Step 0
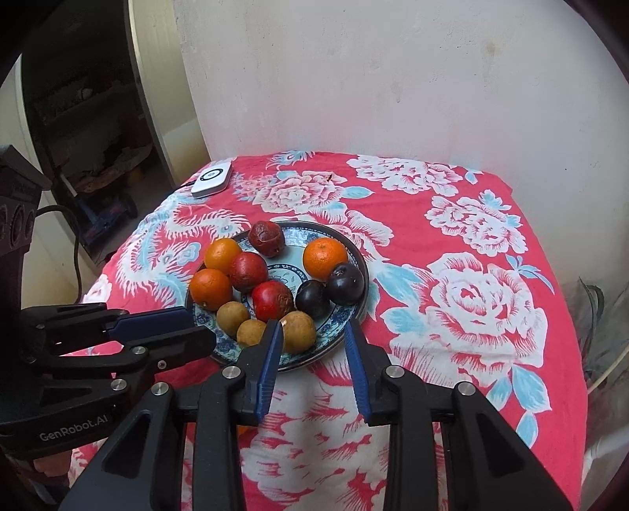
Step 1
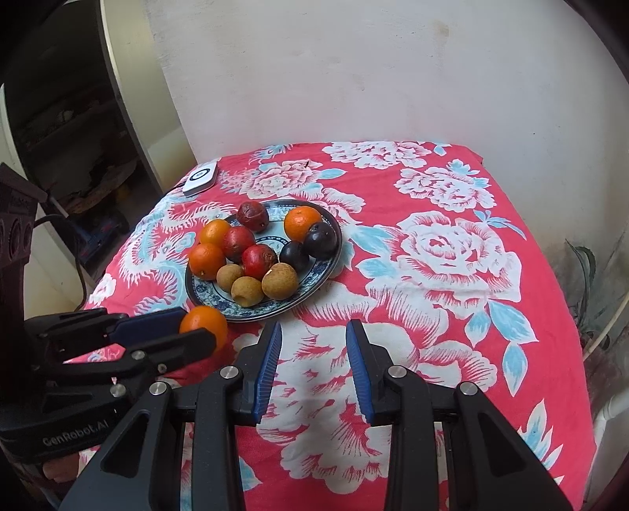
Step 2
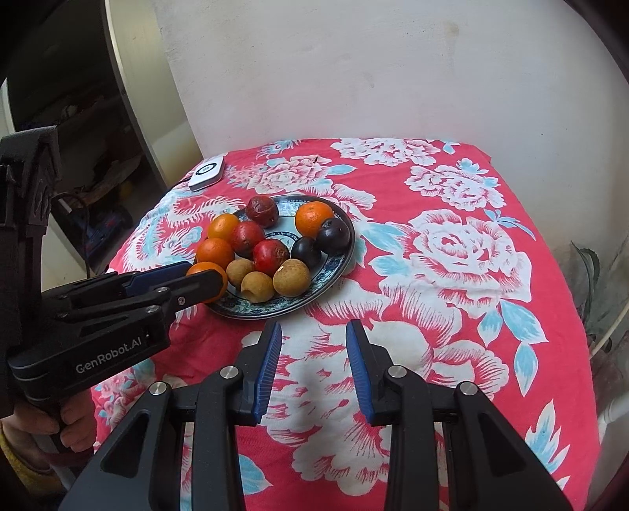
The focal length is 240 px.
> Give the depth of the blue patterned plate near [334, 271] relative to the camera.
about 0.178 metres
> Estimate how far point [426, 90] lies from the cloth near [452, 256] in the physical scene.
about 0.304 metres
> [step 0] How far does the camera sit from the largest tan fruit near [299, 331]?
about 0.140 metres
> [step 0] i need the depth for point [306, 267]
about 0.183 metres
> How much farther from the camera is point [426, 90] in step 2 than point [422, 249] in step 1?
0.091 metres
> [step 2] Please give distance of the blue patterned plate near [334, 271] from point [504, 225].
about 0.190 metres
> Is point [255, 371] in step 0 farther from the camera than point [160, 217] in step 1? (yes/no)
no
